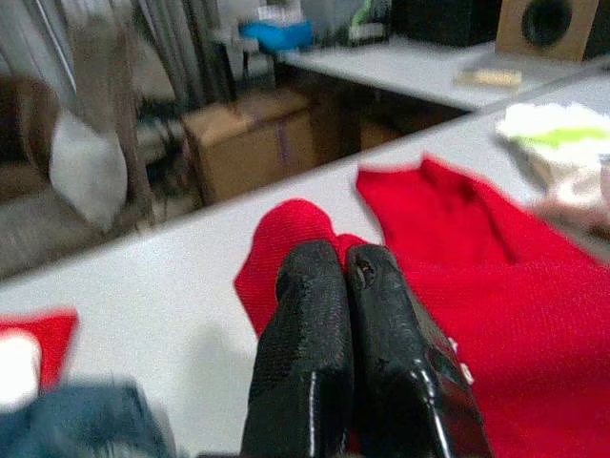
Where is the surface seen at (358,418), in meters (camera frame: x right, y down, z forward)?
(0.008, 0.030, 0.063)

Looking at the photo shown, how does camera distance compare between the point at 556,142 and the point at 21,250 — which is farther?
the point at 21,250

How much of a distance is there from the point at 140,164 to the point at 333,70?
524 millimetres

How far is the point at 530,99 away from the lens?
666 millimetres

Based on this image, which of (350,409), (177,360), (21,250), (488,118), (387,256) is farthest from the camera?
(21,250)

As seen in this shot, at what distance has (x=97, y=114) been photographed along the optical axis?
37.34 inches

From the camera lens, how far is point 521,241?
35.7 cm

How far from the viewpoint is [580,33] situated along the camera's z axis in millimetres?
767

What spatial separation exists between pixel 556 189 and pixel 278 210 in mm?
380

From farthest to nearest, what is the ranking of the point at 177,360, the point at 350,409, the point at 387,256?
the point at 177,360
the point at 387,256
the point at 350,409

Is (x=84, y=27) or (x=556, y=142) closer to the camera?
(x=556, y=142)

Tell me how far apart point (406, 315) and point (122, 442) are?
22.6 cm

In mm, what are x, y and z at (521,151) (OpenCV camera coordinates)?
(294, -108, 530)

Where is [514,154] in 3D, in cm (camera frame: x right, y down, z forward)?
(28.2, -10.4, 52.8)

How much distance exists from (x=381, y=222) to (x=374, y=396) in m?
0.379

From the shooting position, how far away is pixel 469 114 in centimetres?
68.9

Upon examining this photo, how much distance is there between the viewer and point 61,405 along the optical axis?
0.800 feet

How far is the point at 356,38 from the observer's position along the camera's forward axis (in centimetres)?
110.0

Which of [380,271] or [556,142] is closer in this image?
[380,271]

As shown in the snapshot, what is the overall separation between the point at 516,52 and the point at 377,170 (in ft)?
2.052

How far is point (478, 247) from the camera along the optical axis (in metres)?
0.366

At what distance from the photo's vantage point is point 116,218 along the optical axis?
3.112 feet

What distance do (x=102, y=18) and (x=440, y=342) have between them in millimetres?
1123
